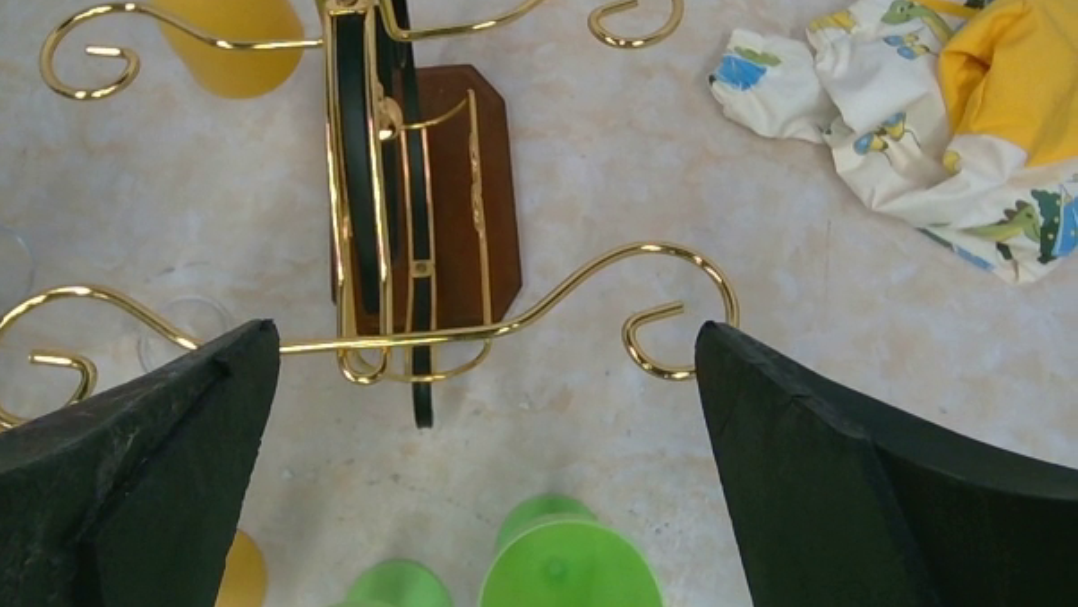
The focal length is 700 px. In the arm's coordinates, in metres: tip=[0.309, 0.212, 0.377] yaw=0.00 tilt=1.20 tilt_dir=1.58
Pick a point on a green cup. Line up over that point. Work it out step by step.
Green cup: pixel (570, 589)
Going straight down, the gripper lands at: (501, 429)
Gap right in the picture: about 0.033 m
Gap up in the picture: about -0.081 m
Picture right, in the arm's axes = (cos(yaw), sin(yaw)) = (cos(0.00), sin(0.00)) = (1.000, 0.000)
Picture up, in the arm's axes = (-sin(yaw), cos(yaw)) = (0.000, 1.000)
Move = gap right * picture right + gap up * picture up = 0.033 * (1.000, 0.000) + (-0.081) * (0.000, 1.000) = (0.033, -0.081) m
Goal = tip + move = (0.309, 0.212) + (0.033, -0.081) = (0.342, 0.131) m
Length of the move = sqrt(0.033^2 + (-0.081)^2) = 0.087 m
Lined up before moving (within 0.02 m)? 0.087 >= 0.02, so no
